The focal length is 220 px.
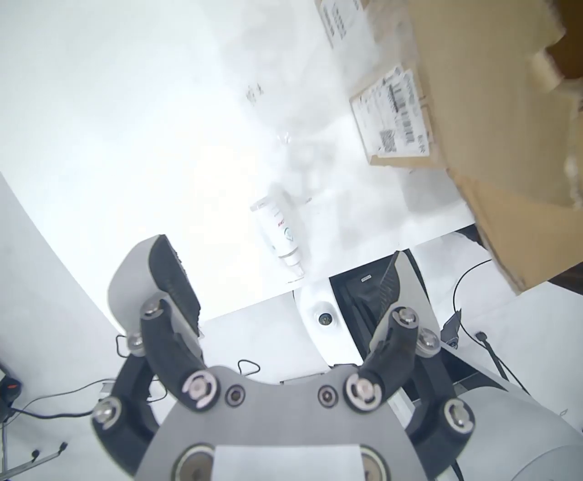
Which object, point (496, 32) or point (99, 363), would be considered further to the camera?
point (99, 363)

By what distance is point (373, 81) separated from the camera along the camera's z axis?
8.61 inches

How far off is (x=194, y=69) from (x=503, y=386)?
0.774m

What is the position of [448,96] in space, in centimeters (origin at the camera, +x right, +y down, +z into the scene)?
(10.7, -9.4, 13.2)

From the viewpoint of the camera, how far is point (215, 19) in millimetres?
252

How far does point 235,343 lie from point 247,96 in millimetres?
1226

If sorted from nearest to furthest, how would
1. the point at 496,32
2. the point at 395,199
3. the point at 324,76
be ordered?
the point at 496,32 → the point at 324,76 → the point at 395,199

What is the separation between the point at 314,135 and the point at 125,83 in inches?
10.41

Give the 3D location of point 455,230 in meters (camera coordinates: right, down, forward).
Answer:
(0.313, -0.022, 0.383)

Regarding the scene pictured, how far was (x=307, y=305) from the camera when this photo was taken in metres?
0.751

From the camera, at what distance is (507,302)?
126.7cm

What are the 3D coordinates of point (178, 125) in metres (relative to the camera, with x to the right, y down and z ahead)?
(-0.145, -0.161, 0.294)

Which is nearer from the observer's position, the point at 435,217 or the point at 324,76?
the point at 324,76

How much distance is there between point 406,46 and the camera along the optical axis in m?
0.153

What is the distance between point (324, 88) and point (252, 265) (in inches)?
11.45

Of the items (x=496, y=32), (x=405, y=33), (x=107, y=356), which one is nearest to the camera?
(x=496, y=32)

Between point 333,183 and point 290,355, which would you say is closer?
point 333,183

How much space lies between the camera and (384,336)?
3.20 inches

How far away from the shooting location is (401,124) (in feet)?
0.683

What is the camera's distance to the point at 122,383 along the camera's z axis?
2.85 inches

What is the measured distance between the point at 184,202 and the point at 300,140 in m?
0.198

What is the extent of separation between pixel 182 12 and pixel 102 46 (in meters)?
0.113

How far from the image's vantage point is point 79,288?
1.026 meters
